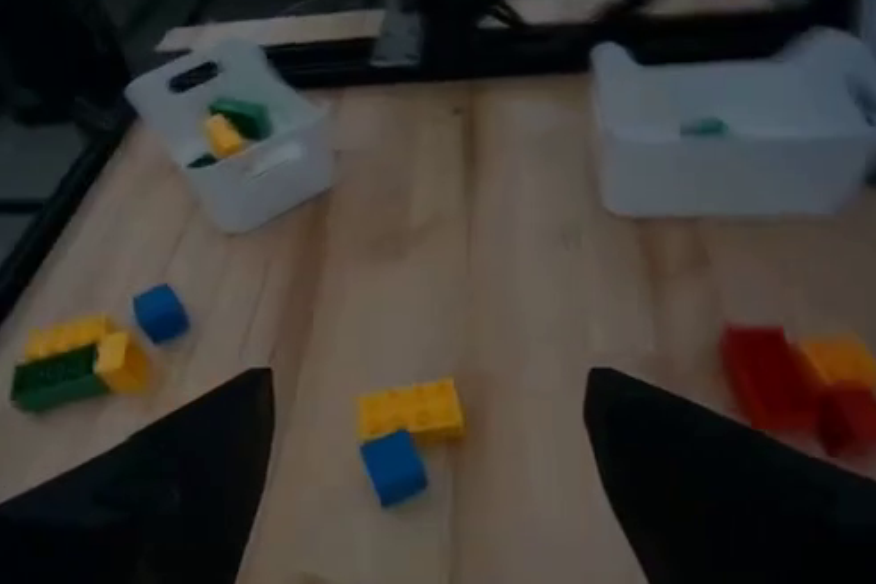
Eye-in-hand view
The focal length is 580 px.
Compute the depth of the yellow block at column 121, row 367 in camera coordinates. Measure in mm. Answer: 402 mm
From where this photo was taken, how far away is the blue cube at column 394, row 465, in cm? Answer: 32.9 cm
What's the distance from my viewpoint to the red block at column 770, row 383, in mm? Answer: 334 mm
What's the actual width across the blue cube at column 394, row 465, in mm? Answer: 29 mm
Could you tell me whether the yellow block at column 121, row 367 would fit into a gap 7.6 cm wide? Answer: yep
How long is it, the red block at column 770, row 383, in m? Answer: 0.065 m
